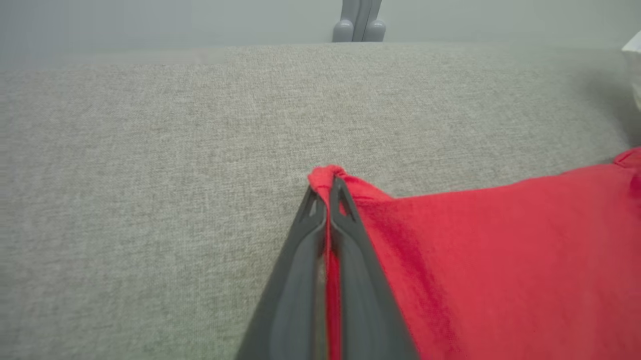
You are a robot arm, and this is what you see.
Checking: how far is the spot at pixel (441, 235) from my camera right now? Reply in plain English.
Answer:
Seen from the camera, the spot at pixel (441, 235) lies at a depth of 11.2 cm.
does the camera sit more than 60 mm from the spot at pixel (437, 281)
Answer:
Yes
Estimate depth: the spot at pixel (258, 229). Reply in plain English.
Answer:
Seen from the camera, the spot at pixel (258, 229) lies at a depth of 10.5 cm.
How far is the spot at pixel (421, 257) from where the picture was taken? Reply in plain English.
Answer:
The spot at pixel (421, 257) sits 10.5 cm from the camera.
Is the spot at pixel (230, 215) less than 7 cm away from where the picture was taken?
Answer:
No
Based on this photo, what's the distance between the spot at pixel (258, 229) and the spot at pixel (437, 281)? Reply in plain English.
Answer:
The vector from the spot at pixel (258, 229) to the spot at pixel (437, 281) has a length of 7.9 cm.
